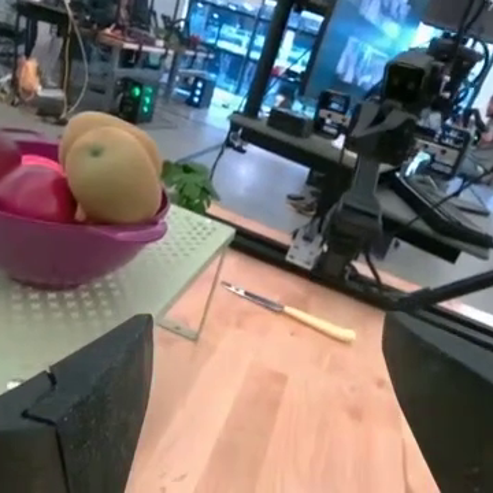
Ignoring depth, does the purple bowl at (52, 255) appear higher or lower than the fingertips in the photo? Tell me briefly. The purple bowl at (52, 255) is higher in the photo.
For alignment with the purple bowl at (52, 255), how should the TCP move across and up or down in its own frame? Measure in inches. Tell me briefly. Move 4.2 inches left and 1.3 inches down.
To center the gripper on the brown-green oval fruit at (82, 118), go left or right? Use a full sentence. With respect to the fingers, the brown-green oval fruit at (82, 118) is located on the left.
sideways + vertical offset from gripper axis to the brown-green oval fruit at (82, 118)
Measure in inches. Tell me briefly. It's 4.2 inches left and 1.5 inches up.
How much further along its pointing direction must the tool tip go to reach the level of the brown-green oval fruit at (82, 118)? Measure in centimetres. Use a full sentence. The forward distance from the fingertips along the gripper's axis to the brown-green oval fruit at (82, 118) is 21.3 centimetres.
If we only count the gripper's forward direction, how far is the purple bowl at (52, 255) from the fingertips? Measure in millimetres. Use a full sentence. In the gripper's forward direction, the gap from the tips to the purple bowl at (52, 255) measures 136 millimetres.
